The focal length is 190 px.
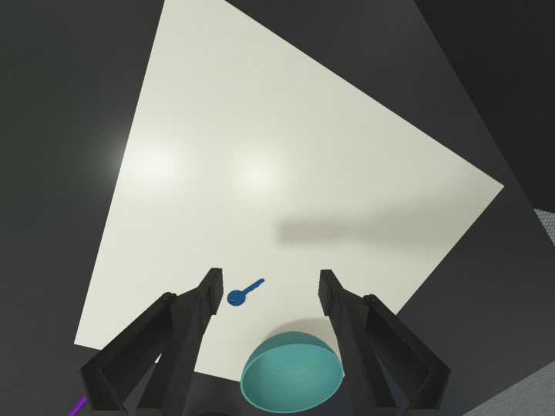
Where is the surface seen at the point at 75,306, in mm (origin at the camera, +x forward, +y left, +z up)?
(228, 239, -118)

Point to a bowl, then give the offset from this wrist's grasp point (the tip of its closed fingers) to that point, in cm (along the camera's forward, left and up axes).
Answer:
[290, 373], offset (14.0, -2.4, -18.8)

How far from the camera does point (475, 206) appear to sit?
0.737 ft

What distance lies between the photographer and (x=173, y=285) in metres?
0.227

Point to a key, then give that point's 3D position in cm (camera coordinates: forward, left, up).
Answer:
(240, 295), at (23.5, 4.5, -10.7)

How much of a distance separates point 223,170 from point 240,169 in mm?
17

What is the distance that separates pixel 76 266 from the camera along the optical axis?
21.2 cm

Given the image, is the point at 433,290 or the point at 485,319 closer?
the point at 433,290

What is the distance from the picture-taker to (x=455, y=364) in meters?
0.322

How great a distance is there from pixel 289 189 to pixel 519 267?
0.341 meters

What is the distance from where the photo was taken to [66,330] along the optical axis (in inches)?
9.37

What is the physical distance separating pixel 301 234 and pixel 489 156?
22.0cm

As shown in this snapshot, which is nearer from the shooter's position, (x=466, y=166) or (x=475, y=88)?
(x=466, y=166)

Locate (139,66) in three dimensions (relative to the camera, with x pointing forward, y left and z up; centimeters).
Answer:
(15.9, 11.4, 11.7)

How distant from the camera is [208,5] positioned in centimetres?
14.8

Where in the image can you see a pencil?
(77,406)

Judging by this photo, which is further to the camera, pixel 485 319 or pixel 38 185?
pixel 485 319

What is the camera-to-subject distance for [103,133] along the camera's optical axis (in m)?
0.173

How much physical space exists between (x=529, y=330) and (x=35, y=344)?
0.711 meters

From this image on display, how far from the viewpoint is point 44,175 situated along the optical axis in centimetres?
18.0
